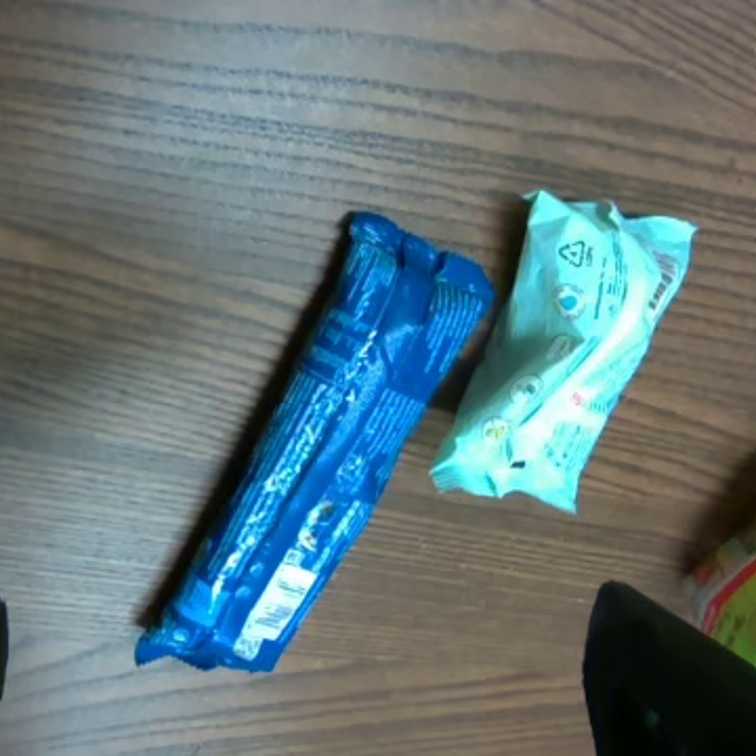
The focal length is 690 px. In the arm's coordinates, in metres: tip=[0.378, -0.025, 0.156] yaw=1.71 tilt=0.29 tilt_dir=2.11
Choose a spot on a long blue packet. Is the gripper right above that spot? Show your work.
Long blue packet: at (412, 303)
Going straight down, the gripper lands at: (162, 323)
Gap right in the picture ≈ 0.086 m
Gap up in the picture ≈ 0.008 m
Picture right, in the arm's axes = (cos(yaw), sin(yaw)) = (cos(1.71), sin(1.71)) = (-0.139, 0.990)
Picture up, in the arm's axes = (-sin(yaw), cos(yaw)) = (-0.990, -0.139)
Move = gap right × picture right + gap up × picture up = 0.086 × (-0.139, 0.990) + 0.008 × (-0.990, -0.139) = (-0.020, 0.084) m
New position = tip + move = (0.378, -0.025) + (-0.020, 0.084) = (0.358, 0.059) m
Length of the move = √((-0.020)² + 0.084²) = 0.086 m
Lined up (within 0.02 m)? 0.086 ≥ 0.02, so no
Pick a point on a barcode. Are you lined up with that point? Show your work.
Barcode: at (668, 263)
Going straight down, the gripper lands at: (162, 323)
Gap right in the picture ≈ 0.192 m
Gap up in the picture ≈ 0.020 m
Picture right, in the arm's axes = (cos(yaw), sin(yaw)) = (cos(1.71), sin(1.71)) = (-0.139, 0.990)
Picture up, in the arm's axes = (-sin(yaw), cos(yaw)) = (-0.990, -0.139)
Move = gap right × picture right + gap up × picture up = 0.192 × (-0.139, 0.990) + 0.020 × (-0.990, -0.139) = (-0.046, 0.187) m
New position = tip + move = (0.378, -0.025) + (-0.046, 0.187) = (0.332, 0.162) m
Length of the move = √((-0.046)² + 0.187²) = 0.193 m
Lined up (within 0.02 m)? 0.193 ≥ 0.02, so no
